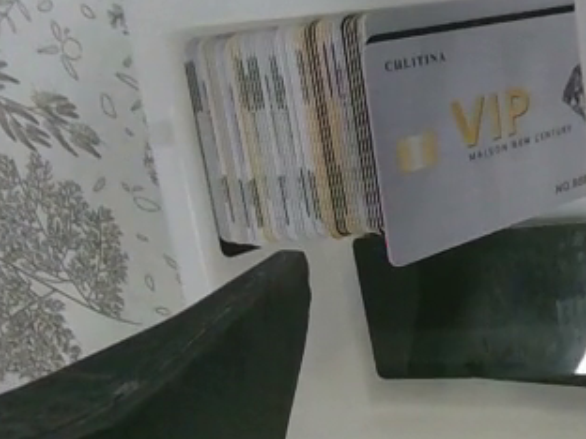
Q: Along the viewing direction, how far away is point x=417, y=398 (mm)? Reply in plain English.
A: The camera is 292 millimeters from point x=417, y=398.
Q: How much more remote from the camera is point x=149, y=286 than point x=258, y=175 (mm)? Reply in plain English.
A: Around 128 millimeters deeper.
Q: camera distance: point x=220, y=299 less than point x=305, y=233? True or false?
A: true
Q: distance camera point x=357, y=205
Answer in mm. Reply in plain English.
A: Depth: 199 millimeters.
Q: I want to know how far point x=134, y=417 is from the camera. Answer in mm. Reply in plain English.
A: 84 millimeters.
